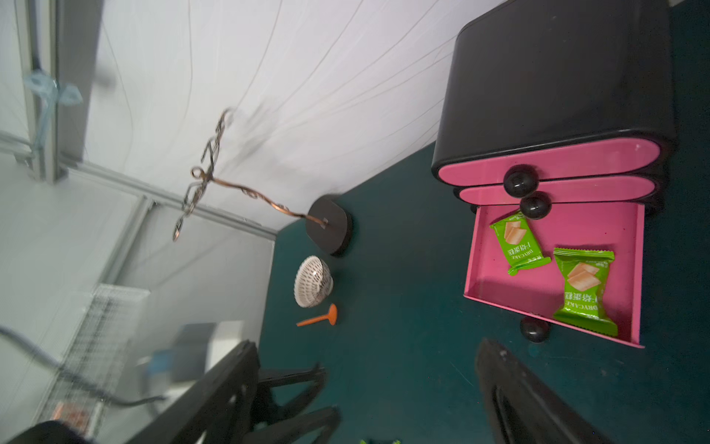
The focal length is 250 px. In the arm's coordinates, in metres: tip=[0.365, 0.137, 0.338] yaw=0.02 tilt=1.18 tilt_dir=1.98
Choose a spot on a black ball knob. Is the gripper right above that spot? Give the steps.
Black ball knob: at (536, 205)
Spot straight below the gripper: (546, 378)
Gap right in the picture ~ 0.060 m (measured in the arm's xy plane; from this camera angle, the point appears left of the landing spot)
Gap up in the picture ~ 0.151 m
Picture right, in the arm's axes = (cos(yaw), sin(yaw)) = (cos(0.02), sin(0.02)) = (1.000, 0.020)
Picture up, in the arm's axes = (-sin(yaw), cos(yaw)) = (-0.020, 1.000)
Move = gap right * picture right + gap up * picture up = 0.060 * (1.000, 0.020) + 0.151 * (-0.020, 1.000) = (0.057, 0.152) m
Goal = tip + move = (0.365, 0.137) + (0.057, 0.152) = (0.422, 0.289) m
Distance to move = sqrt(0.057**2 + 0.152**2) = 0.162 m
Lined up (within 0.02 m)? 0.162 >= 0.02, so no
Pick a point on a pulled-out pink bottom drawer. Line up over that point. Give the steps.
Pulled-out pink bottom drawer: at (605, 225)
Spot straight below the gripper: (546, 378)
Gap right in the picture ~ 0.113 m
Gap up in the picture ~ 0.146 m
Picture right, in the arm's axes = (cos(yaw), sin(yaw)) = (cos(0.02), sin(0.02)) = (1.000, 0.020)
Picture up, in the arm's axes = (-sin(yaw), cos(yaw)) = (-0.020, 1.000)
Move = gap right * picture right + gap up * picture up = 0.113 * (1.000, 0.020) + 0.146 * (-0.020, 1.000) = (0.110, 0.148) m
Goal = tip + move = (0.365, 0.137) + (0.110, 0.148) = (0.475, 0.285) m
Distance to move = sqrt(0.110**2 + 0.148**2) = 0.184 m
Lined up to begin with (within 0.02 m)? 0.184 >= 0.02, so no
